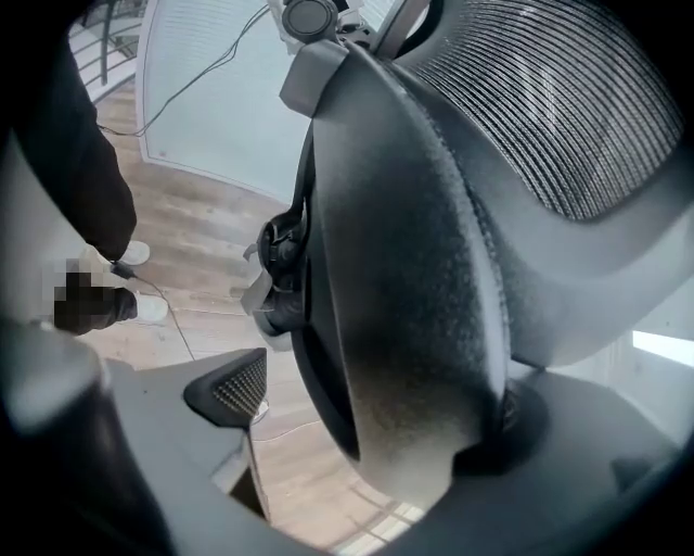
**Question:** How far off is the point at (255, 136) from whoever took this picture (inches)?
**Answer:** Looks like 25.9 in.

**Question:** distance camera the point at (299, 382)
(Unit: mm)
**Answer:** The camera is 872 mm from the point at (299, 382).

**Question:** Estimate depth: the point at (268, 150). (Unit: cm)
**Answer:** Somewhere near 75.1 cm.

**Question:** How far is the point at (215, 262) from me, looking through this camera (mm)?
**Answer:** Somewhere near 744 mm.

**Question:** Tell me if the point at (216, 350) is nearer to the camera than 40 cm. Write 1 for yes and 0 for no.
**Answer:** 0

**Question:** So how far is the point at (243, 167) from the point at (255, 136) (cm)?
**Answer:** I'd say 22.6 cm.

